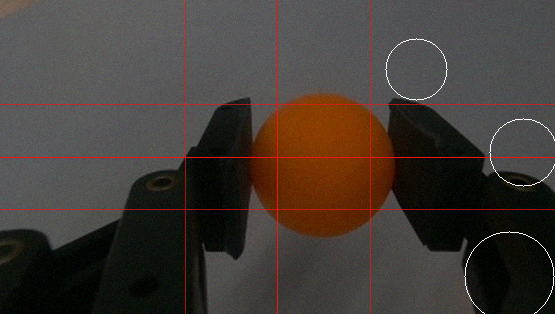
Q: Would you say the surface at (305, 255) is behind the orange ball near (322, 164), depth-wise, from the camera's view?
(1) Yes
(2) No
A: 1
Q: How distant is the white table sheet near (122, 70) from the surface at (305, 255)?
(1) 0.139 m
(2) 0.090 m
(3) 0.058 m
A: 1
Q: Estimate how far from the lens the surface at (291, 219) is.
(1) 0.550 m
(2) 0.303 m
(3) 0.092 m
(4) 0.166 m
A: 3
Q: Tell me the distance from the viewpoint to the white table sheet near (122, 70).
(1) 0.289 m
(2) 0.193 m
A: 2
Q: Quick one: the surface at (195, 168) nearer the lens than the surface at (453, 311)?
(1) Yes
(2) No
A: 1
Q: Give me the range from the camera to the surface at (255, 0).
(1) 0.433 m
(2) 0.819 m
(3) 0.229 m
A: 3
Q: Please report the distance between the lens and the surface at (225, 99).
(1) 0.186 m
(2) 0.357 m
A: 1
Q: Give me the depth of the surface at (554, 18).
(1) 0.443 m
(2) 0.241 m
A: 2
